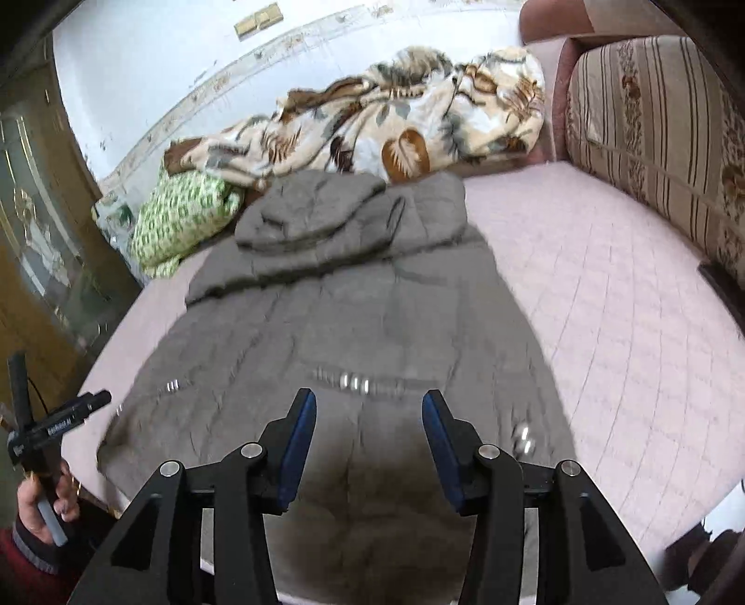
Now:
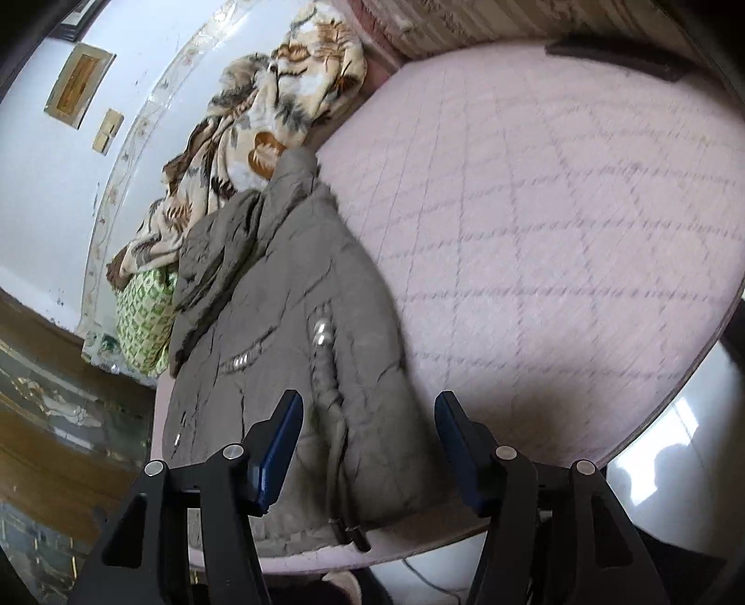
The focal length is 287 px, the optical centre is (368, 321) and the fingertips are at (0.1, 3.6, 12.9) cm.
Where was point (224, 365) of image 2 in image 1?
[310, 365]
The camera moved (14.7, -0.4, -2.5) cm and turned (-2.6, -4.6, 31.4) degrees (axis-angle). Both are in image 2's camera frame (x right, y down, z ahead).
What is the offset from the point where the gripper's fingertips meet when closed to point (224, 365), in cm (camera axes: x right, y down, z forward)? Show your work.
Match in image 1: (310, 365)
Lens distortion: too large to triangulate
Estimated depth ≈ 27.8 cm
Right of the camera ≈ -15.4 cm
Down from the camera ≈ 4.8 cm
From the fingertips = (right, down, depth) − fingertips = (-15.4, 4.8, 27.8) − (0.1, 3.6, 12.9) = (-15.5, 1.2, 14.9) cm
Between the fingers? no
